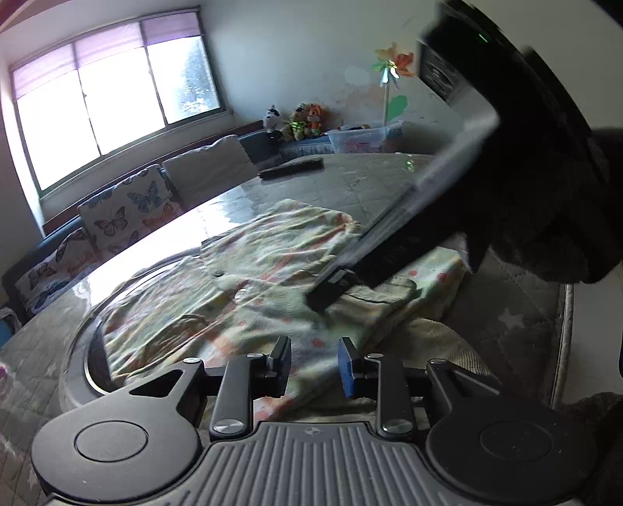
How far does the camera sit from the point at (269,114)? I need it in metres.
2.069 m
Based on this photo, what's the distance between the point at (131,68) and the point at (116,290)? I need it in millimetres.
2741 mm
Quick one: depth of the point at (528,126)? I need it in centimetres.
8.2 cm
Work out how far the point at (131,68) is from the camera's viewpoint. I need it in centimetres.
174.5 cm
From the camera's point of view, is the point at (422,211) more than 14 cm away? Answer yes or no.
no
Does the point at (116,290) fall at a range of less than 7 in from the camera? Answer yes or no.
no
